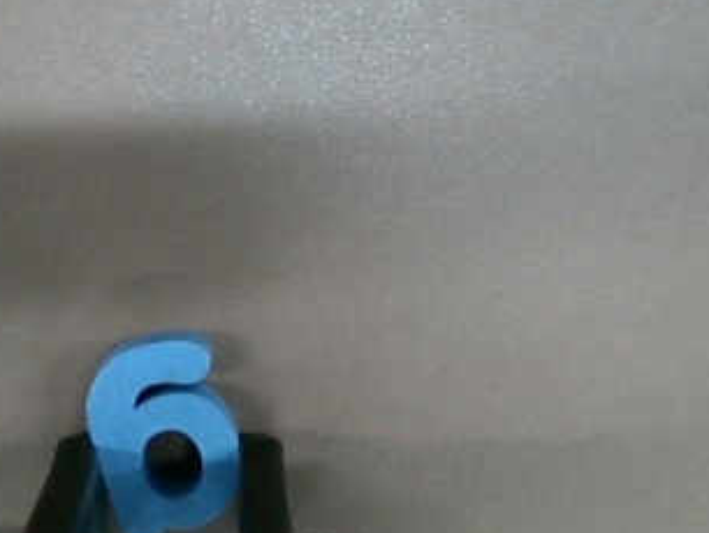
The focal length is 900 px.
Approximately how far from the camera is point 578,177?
0.537ft

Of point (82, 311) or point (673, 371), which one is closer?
point (82, 311)

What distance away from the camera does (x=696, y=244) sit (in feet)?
0.56

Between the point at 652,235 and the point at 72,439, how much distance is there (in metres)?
0.11

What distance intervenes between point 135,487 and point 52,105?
2.58 inches

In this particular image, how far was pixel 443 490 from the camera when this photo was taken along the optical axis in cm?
16.9

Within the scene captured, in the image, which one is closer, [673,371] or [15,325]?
[15,325]

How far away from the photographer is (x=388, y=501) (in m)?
0.17

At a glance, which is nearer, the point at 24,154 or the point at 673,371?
the point at 24,154

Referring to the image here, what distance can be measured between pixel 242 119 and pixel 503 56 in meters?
0.05

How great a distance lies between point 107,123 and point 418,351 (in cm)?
6.7

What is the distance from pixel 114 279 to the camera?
15.2 cm

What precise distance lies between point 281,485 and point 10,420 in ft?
0.16

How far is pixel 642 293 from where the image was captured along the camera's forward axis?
0.556 feet

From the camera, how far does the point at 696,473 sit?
177 mm

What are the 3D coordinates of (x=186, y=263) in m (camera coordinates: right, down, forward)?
(-0.029, -0.001, 0.154)

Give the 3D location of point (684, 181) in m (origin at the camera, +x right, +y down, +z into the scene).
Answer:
(0.058, -0.016, 0.167)

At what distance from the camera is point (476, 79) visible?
0.516 ft

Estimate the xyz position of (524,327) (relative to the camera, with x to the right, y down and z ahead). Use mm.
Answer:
(29, 10, 167)

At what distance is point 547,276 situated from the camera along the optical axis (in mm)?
166

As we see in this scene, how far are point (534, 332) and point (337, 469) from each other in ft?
0.14
